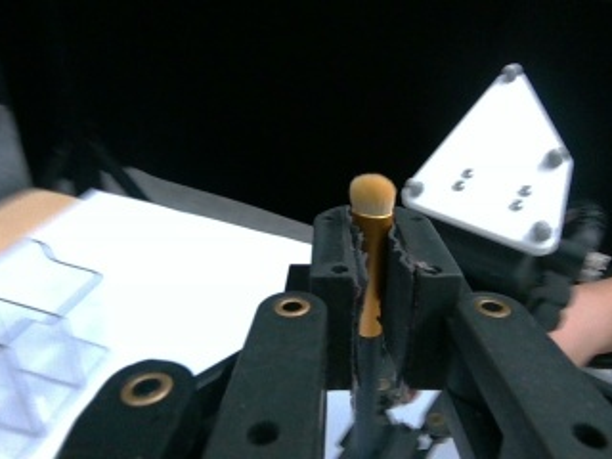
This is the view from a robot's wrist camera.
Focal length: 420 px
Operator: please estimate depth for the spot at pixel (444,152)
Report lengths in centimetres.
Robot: 16.6 centimetres
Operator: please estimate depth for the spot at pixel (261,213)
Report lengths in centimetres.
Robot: 162.0 centimetres
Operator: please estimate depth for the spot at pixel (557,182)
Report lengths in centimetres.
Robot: 14.5 centimetres
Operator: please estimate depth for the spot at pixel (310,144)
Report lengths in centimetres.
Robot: 131.6 centimetres
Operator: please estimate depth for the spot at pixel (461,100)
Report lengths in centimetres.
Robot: 108.4 centimetres
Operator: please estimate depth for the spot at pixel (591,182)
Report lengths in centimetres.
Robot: 104.3 centimetres
